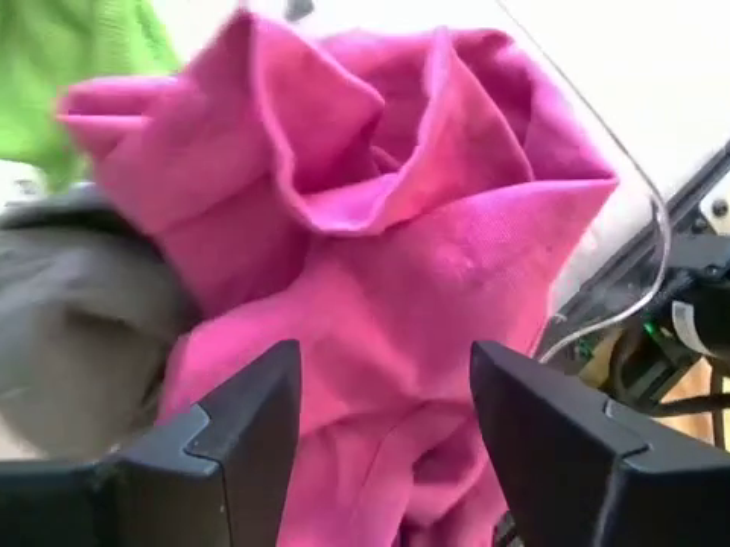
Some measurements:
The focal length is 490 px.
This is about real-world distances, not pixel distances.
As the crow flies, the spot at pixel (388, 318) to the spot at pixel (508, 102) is 7.7cm.
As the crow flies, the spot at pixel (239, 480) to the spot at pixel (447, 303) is 8.6cm.
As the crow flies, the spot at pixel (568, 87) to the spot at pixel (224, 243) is 22.2cm.
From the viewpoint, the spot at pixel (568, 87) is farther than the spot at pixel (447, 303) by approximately 13.9cm.
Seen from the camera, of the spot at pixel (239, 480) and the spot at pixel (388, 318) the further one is the spot at pixel (388, 318).
